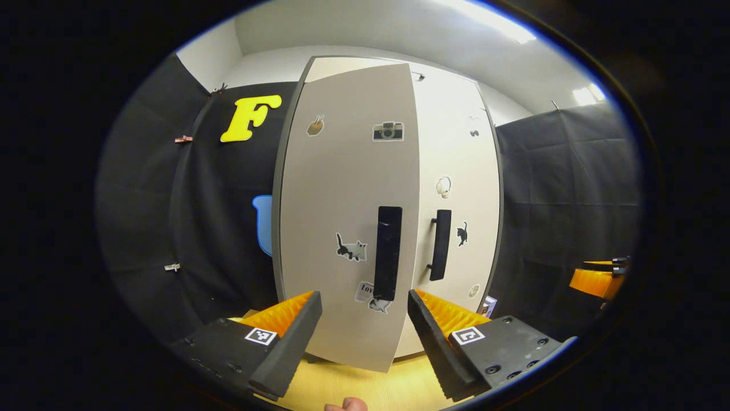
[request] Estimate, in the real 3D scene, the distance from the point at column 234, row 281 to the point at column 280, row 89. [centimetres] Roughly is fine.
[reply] 119 cm
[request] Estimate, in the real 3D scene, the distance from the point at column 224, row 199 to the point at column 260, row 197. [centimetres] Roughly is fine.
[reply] 20 cm
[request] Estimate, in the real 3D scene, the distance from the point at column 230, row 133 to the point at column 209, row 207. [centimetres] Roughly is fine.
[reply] 43 cm
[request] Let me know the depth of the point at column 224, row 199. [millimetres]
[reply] 678 mm
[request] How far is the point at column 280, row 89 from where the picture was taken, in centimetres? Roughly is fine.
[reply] 74 cm
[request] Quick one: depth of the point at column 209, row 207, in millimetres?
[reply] 649 mm
